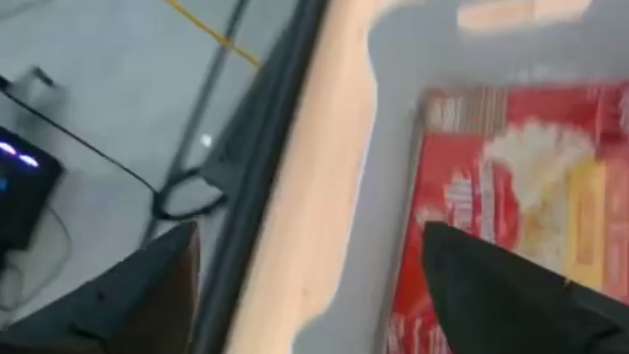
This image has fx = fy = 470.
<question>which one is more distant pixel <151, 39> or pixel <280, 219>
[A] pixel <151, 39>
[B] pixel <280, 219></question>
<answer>[A]</answer>
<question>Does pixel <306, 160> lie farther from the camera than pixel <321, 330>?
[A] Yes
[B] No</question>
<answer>[A]</answer>
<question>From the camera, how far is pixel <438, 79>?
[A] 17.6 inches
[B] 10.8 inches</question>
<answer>[B]</answer>
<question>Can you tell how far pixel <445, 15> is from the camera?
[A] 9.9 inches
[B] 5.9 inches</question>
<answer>[A]</answer>
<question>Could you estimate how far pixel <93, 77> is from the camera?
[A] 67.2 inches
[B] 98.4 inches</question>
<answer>[B]</answer>
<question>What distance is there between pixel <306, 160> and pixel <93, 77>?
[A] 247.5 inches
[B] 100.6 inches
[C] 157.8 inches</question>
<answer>[B]</answer>
